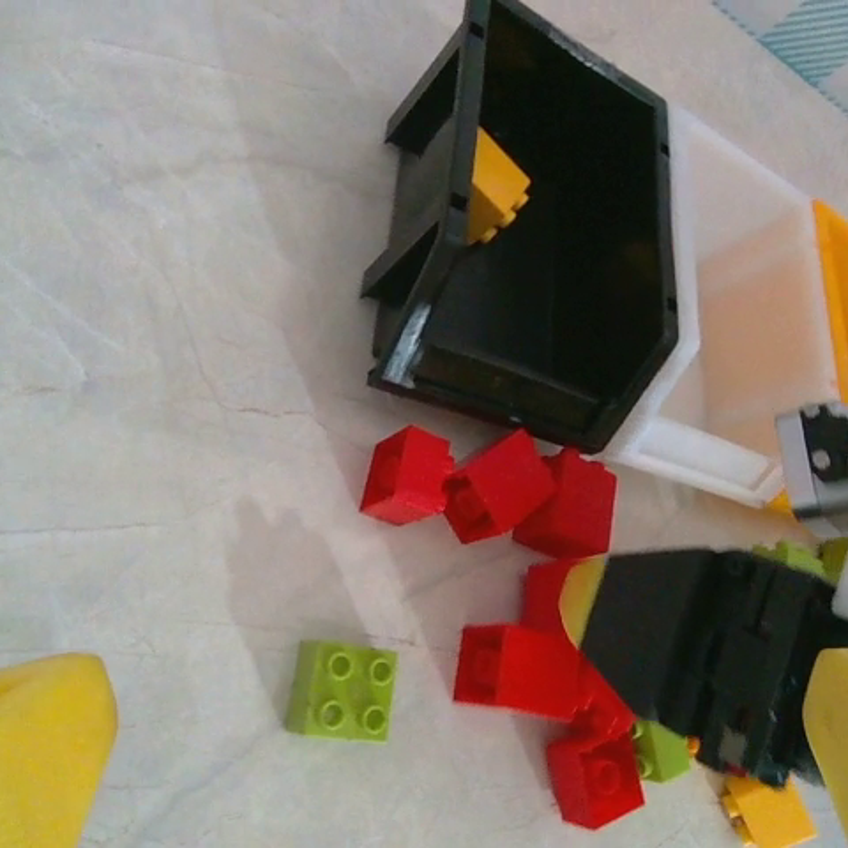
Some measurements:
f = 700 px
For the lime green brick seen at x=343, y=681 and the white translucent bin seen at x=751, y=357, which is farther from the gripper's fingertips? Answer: the white translucent bin
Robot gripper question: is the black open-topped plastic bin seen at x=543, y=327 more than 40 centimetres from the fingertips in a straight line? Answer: nope
